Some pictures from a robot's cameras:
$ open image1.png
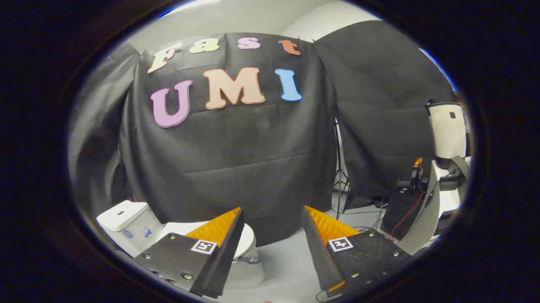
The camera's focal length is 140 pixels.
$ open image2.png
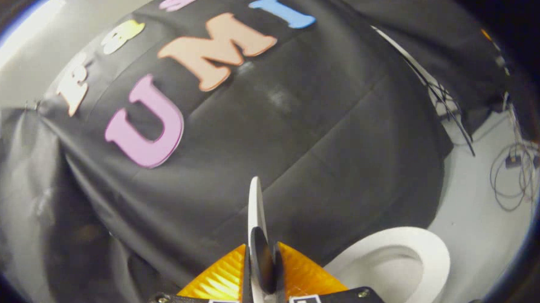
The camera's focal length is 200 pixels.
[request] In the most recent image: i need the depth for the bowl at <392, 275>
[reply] 13.6 in or so.
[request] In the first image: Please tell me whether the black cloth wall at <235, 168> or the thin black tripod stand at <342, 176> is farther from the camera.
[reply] The farther one is the thin black tripod stand.
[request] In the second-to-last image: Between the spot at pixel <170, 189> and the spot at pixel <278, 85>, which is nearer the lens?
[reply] Pretty sure it's the spot at pixel <170, 189>.
